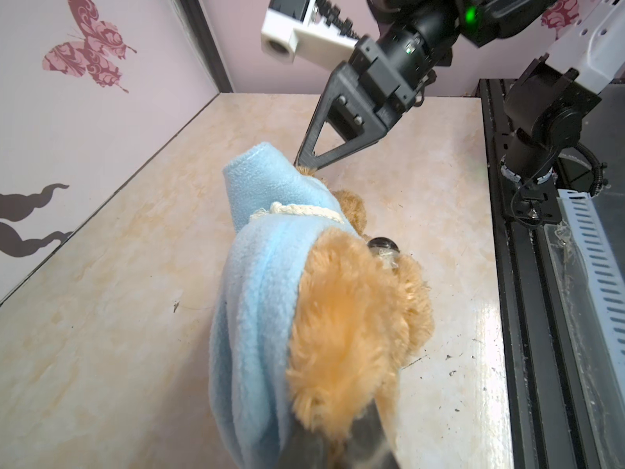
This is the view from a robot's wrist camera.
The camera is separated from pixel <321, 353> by 7.2 cm.
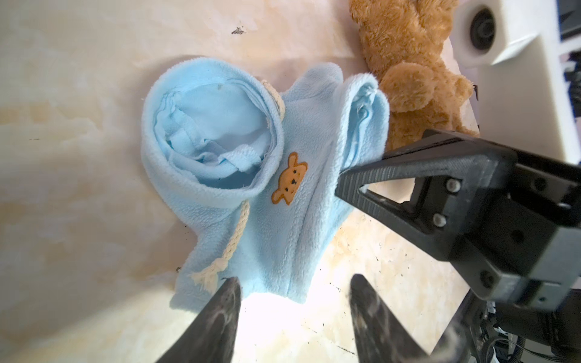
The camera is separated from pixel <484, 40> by 10.5 cm.
